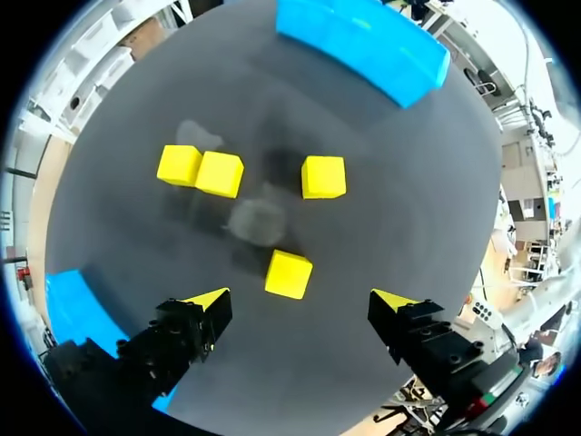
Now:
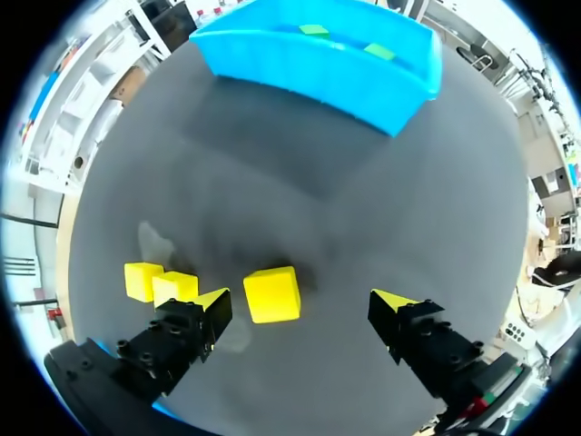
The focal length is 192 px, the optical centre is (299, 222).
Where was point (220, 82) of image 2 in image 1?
[280, 37]
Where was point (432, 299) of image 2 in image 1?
[423, 225]
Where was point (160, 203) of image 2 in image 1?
[213, 107]
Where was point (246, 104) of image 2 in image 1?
[302, 58]
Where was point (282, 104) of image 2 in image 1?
[330, 66]
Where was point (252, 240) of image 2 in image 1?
[300, 143]
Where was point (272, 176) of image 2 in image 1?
[320, 107]
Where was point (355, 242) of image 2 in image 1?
[373, 163]
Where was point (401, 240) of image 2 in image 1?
[403, 172]
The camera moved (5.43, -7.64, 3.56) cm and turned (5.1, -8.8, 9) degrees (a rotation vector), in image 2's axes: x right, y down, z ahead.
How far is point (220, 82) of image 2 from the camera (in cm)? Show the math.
Same point in image 1: (280, 37)
Lens distortion: too large to triangulate
Estimated depth ≈ 16.9 cm
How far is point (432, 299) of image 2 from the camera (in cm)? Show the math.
Same point in image 1: (423, 225)
Lens distortion: too large to triangulate
Estimated depth ≈ 13.5 cm
